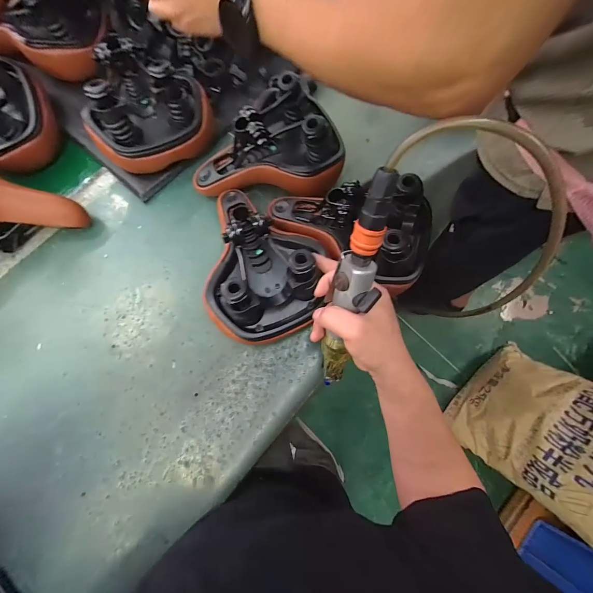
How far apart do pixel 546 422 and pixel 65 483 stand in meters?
1.15

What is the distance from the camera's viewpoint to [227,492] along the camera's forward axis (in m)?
0.41

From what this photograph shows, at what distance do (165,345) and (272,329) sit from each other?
178 millimetres

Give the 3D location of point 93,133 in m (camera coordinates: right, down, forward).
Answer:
(-0.314, -0.252, 0.450)

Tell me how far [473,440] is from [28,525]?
4.007ft

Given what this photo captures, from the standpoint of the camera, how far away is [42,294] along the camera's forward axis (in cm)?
47.3

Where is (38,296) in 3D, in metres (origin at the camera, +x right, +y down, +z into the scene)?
(-0.418, 0.000, 0.472)

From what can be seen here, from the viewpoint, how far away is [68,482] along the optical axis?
1.332ft

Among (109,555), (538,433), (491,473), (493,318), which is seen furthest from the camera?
(493,318)

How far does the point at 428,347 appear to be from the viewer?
123.7cm

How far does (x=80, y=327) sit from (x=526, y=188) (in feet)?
2.15

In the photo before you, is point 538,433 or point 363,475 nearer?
point 538,433

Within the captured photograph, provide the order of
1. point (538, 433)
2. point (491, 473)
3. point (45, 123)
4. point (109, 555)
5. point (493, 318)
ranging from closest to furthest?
point (109, 555) < point (45, 123) < point (538, 433) < point (491, 473) < point (493, 318)

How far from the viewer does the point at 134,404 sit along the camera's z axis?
1.419ft

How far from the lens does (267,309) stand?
42.0 centimetres

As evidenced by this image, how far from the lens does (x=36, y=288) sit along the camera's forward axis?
475mm

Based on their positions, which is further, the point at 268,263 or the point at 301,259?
the point at 268,263

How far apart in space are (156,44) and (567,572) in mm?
1548

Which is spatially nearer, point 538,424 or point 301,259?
point 301,259

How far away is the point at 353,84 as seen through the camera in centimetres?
23.6

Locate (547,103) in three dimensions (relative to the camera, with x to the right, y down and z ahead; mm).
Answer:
(249, -191, 289)

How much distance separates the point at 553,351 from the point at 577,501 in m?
0.71

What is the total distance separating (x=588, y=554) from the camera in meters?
0.75
